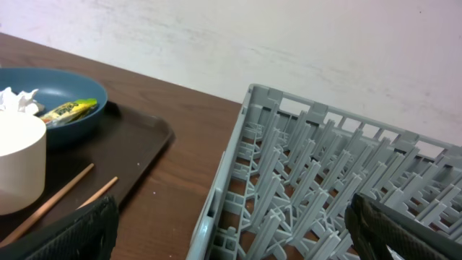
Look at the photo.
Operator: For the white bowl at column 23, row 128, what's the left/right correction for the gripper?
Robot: Left 19.9 cm
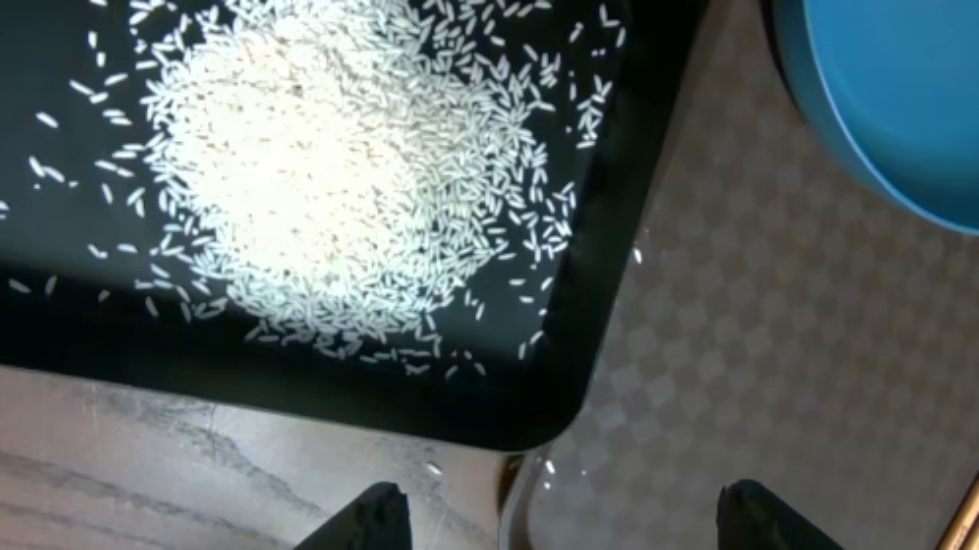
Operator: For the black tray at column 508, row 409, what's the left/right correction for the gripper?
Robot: Left 1.9 cm
